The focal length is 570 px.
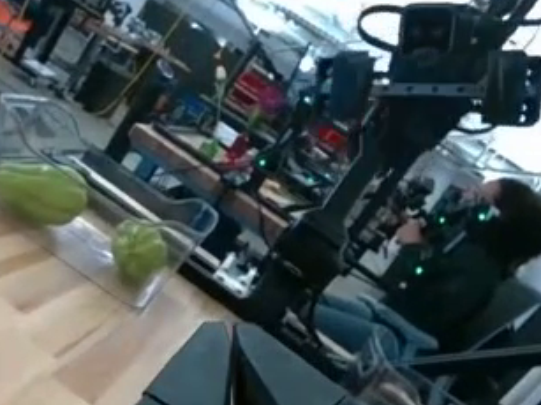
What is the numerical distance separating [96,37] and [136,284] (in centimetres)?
477.0

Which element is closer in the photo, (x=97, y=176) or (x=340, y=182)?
(x=340, y=182)

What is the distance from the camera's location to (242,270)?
880 millimetres

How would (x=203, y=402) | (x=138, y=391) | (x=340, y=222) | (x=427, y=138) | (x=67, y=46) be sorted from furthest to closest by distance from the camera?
1. (x=67, y=46)
2. (x=340, y=222)
3. (x=427, y=138)
4. (x=138, y=391)
5. (x=203, y=402)

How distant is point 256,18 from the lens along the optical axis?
487.1 cm

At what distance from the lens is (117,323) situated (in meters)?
0.521

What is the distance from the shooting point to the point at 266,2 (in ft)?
15.965

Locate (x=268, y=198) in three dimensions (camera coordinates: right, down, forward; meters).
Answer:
(-0.013, -0.012, 2.012)

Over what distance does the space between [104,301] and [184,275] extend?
0.751 ft

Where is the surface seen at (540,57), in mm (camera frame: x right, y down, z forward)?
(211, -114, 502)

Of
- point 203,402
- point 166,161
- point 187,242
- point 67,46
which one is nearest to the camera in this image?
point 203,402

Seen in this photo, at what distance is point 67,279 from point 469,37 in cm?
43.2

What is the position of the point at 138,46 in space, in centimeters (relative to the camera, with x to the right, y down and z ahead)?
(-114.1, -133.2, 489.8)

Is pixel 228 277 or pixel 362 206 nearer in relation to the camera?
pixel 362 206

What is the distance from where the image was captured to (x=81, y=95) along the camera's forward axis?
16.656ft

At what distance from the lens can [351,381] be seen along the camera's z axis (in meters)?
0.719

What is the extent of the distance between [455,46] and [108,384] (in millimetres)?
412

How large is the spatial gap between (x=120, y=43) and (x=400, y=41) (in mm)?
4738

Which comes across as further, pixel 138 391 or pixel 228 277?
pixel 228 277

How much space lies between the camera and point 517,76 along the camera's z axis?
49.5cm

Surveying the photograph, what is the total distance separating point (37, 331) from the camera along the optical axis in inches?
16.68

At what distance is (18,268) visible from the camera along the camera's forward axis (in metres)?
0.493

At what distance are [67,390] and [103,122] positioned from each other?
17.237 feet
